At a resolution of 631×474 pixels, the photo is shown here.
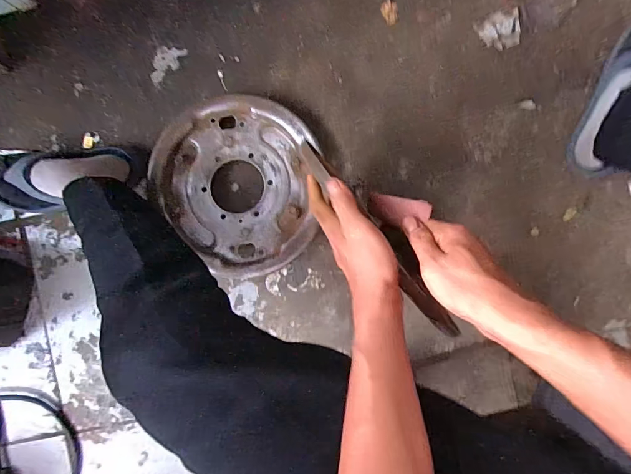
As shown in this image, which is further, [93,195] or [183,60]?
[183,60]

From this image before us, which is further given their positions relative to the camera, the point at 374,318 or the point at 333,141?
the point at 333,141

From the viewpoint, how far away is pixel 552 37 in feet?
2.073

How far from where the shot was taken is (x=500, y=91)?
643mm

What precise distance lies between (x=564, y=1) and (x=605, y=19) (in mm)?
70

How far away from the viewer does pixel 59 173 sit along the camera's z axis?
602mm

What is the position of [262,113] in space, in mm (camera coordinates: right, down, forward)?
(-89, -205, 639)

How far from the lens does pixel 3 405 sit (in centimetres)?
68.9

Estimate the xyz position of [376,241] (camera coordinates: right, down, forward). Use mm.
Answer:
(53, 4, 334)

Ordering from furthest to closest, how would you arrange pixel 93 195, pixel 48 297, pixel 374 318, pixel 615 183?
pixel 48 297
pixel 615 183
pixel 93 195
pixel 374 318

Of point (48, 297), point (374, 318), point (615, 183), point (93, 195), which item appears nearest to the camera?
point (374, 318)

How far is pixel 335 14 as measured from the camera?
0.648 metres

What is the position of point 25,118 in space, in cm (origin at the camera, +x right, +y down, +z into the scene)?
(-51.4, -21.0, 68.2)

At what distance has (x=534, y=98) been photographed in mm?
639

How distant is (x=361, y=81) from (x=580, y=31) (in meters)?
0.360

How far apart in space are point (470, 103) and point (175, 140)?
1.629 feet

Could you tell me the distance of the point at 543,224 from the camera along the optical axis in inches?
25.35

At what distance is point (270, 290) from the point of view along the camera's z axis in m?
0.673

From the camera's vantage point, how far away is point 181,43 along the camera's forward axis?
667mm

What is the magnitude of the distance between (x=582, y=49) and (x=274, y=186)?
1.805 ft

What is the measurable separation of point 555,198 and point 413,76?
31.3 cm

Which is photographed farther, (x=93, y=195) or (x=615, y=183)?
(x=615, y=183)

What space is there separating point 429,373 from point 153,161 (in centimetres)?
59.2
